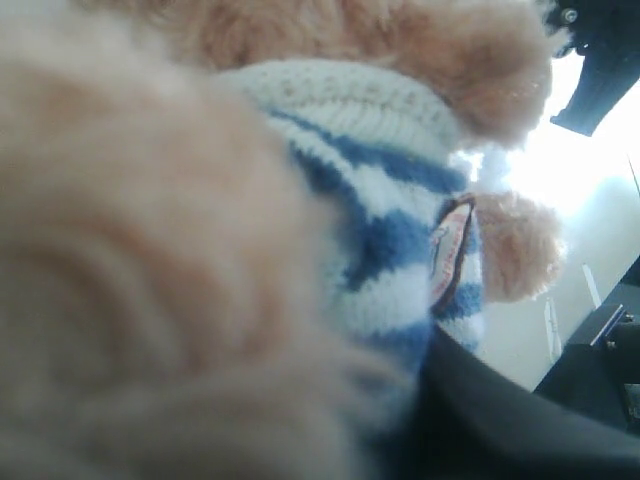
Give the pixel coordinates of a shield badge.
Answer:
(452,249)

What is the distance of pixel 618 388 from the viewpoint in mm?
527
